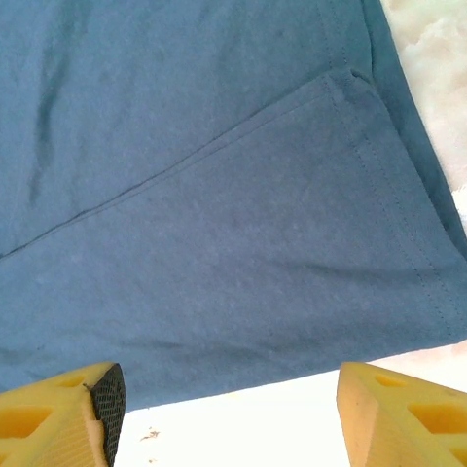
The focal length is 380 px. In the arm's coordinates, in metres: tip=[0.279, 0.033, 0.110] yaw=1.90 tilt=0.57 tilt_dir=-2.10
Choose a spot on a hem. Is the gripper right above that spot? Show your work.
Hem: at (440, 304)
Spot straight below the gripper: (308, 304)
Offset right in the picture ≈ 0.057 m
Offset up in the picture ≈ 0.004 m
Picture right, in the arm's axes = (cos(yaw), sin(yaw)) = (cos(1.90), sin(1.90)) = (-0.323, 0.946)
Picture up, in the arm's axes = (-sin(yaw), cos(yaw)) = (-0.946, -0.323)
Move = offset right × picture right + offset up × picture up = 0.057 × (-0.323, 0.946) + 0.004 × (-0.946, -0.323) = (-0.022, 0.053) m
New position = tip + move = (0.279, 0.033) + (-0.022, 0.053) = (0.257, 0.086) m
Length of the move = √((-0.022)² + 0.053²) = 0.057 m
Lined up (within 0.02 m)? 0.057 ≥ 0.02, so no
